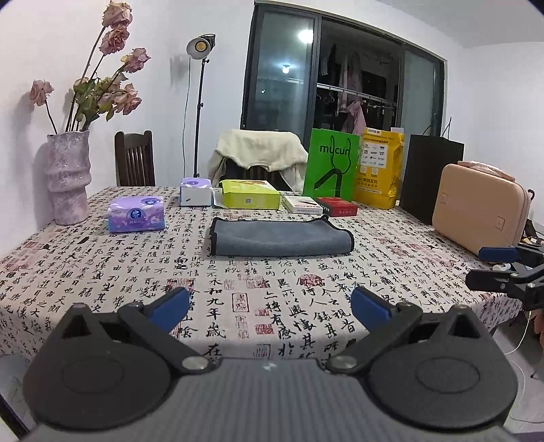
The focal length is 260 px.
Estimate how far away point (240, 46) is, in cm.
182.4
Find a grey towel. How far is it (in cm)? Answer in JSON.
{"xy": [316, 237], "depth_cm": 53.0}
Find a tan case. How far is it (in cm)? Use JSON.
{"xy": [480, 209], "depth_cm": 51.8}
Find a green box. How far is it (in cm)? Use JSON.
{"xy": [333, 154], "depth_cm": 86.6}
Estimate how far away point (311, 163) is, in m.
0.913
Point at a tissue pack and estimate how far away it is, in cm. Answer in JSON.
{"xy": [129, 214], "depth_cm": 49.7}
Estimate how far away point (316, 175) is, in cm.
89.0
